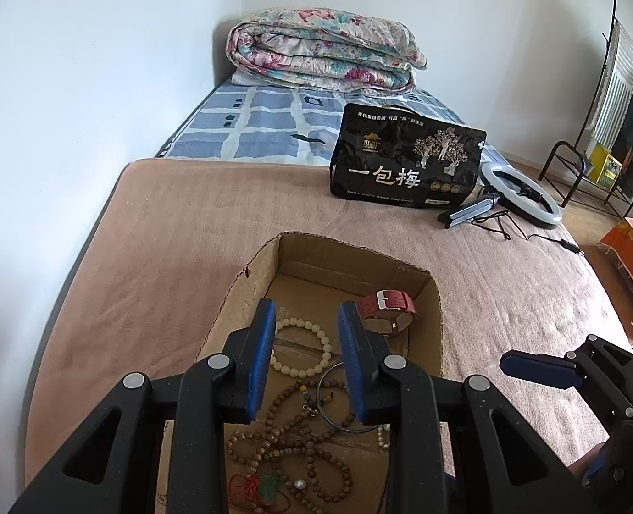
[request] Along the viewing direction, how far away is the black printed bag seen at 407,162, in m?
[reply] 0.386m
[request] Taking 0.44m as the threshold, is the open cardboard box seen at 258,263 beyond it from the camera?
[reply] no
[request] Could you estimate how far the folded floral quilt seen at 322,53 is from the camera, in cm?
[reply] 80.3cm
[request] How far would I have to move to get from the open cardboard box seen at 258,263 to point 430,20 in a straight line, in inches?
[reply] 63.5in
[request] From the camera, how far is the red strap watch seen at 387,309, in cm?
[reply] 23.2cm
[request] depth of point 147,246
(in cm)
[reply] 30.8cm
